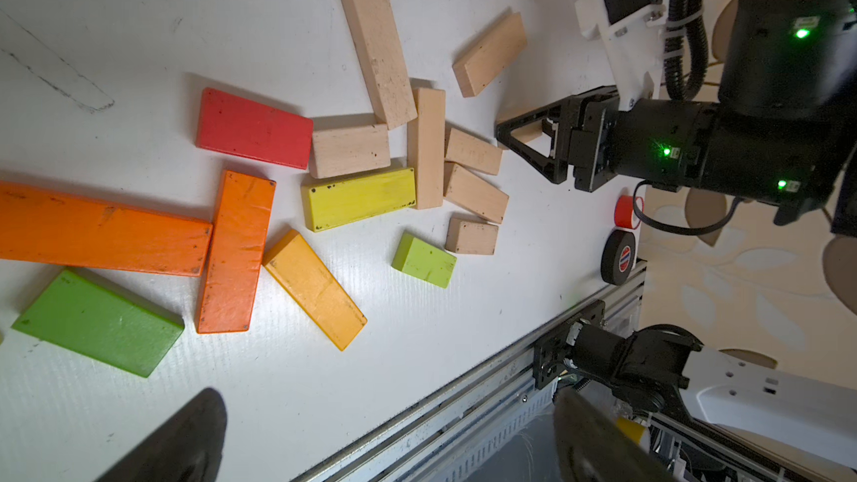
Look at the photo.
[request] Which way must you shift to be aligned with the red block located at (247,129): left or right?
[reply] left
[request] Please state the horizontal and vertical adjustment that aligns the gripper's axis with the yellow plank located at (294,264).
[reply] left by 6.1 cm / down by 3.2 cm
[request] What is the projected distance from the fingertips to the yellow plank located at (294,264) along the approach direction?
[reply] 11.5 cm
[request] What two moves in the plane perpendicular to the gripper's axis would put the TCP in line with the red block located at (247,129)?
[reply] left by 7.9 cm / up by 4.6 cm
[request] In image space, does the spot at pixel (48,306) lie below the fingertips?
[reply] no
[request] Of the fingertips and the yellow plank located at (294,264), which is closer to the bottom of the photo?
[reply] the fingertips
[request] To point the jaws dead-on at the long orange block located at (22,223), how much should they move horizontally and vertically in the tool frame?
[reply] left by 15.5 cm / up by 2.4 cm
